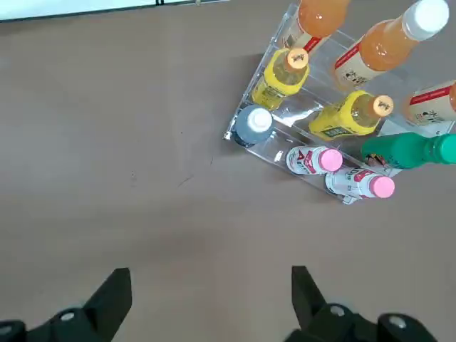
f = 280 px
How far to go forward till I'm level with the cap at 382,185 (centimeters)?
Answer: 33.7 centimeters
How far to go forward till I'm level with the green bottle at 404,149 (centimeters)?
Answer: 31.8 centimeters
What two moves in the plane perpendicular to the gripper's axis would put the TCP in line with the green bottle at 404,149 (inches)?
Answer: 12.0 inches to the right / 2.2 inches up
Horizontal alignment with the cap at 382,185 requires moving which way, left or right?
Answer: right
